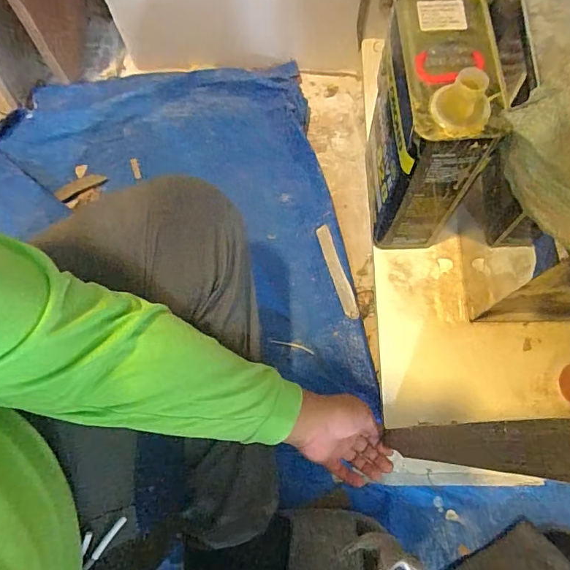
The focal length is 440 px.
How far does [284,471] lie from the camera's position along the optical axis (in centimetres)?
62.4

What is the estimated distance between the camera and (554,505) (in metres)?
0.590

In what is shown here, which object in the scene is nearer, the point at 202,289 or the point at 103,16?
the point at 202,289

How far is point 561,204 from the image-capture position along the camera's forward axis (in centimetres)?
34.5

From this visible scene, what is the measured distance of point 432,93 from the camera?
1.328 feet

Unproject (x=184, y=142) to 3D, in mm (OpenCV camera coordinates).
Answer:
(-175, -251, 810)

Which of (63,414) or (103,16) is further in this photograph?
(103,16)

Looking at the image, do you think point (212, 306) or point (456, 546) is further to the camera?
point (456, 546)

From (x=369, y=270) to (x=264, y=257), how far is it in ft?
0.574

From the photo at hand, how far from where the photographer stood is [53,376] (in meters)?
0.286

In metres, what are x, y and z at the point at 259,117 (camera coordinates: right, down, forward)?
(-0.043, -0.293, 0.799)

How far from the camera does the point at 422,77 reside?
1.337 ft

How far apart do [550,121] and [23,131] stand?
821 millimetres

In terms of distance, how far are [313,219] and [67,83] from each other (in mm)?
513

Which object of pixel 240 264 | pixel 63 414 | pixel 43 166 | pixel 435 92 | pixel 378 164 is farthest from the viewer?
pixel 43 166

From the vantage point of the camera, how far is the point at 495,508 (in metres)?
0.597

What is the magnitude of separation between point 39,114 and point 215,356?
2.152 feet

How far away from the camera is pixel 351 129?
82.3 centimetres

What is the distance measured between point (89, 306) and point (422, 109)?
321 mm

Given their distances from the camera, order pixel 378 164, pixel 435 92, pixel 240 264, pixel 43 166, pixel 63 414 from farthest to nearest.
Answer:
pixel 43 166, pixel 378 164, pixel 240 264, pixel 435 92, pixel 63 414

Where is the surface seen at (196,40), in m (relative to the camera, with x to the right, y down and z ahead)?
(-0.178, -0.500, 0.953)

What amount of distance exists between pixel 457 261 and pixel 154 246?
1.316ft

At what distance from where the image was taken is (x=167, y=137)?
812mm
